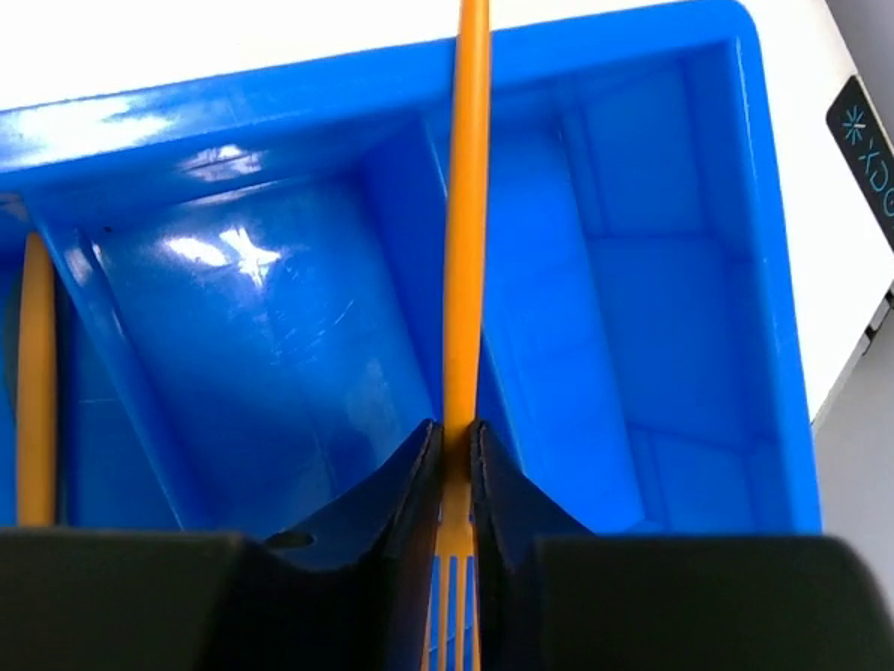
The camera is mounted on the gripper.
Verify: TCP axis passes within 2.9 centimeters of the orange fork at pixel 471,84.
nope
For the next grasp on the blue tray at pixel 242,224, shift left or shift right?
left
How much farther forward along the gripper's axis is the blue tray at pixel 242,224 than the fingertips (cm)? Digits only.
6.2
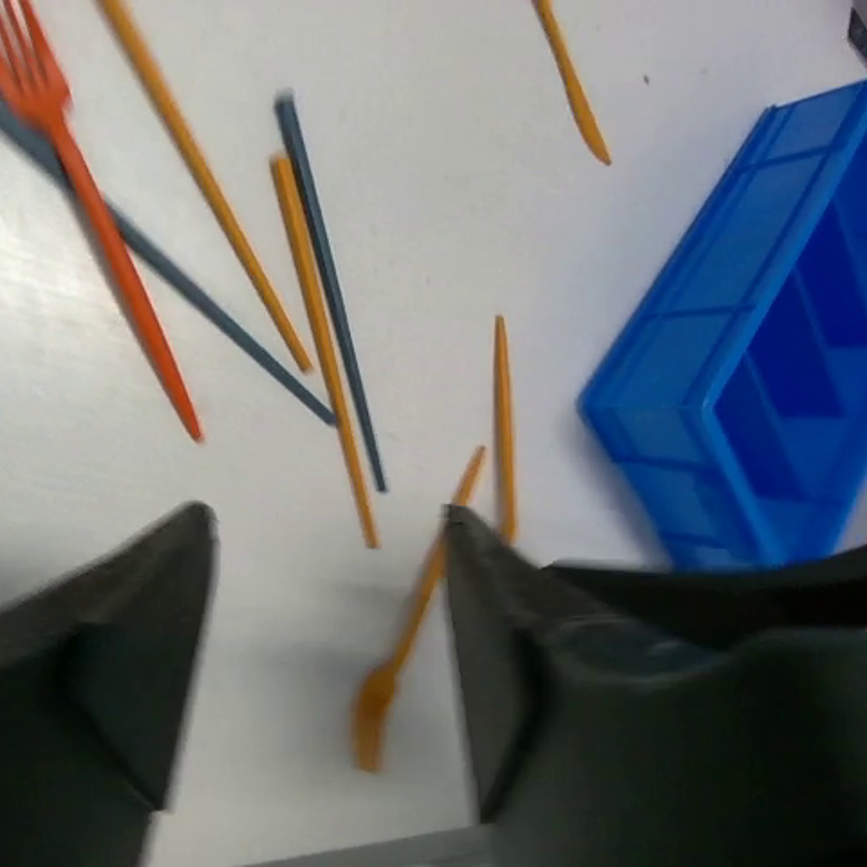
For the next grasp on the dark stick at pixel 33,145, shift left or shift right?
left
How much farther forward along the gripper's axis is the orange fork at pixel 29,82 than the fingertips (cm)? Digits only.
17.9
